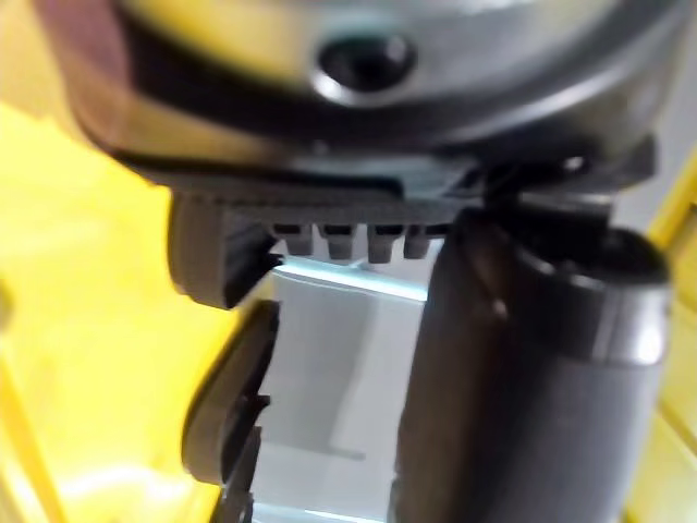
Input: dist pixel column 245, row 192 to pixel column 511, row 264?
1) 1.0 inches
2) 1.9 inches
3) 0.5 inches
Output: 2
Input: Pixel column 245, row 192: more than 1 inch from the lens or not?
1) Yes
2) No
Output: 1
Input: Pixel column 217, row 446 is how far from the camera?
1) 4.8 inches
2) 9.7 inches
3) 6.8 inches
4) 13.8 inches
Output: 4
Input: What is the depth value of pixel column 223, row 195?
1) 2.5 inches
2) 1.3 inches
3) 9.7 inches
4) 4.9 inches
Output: 1
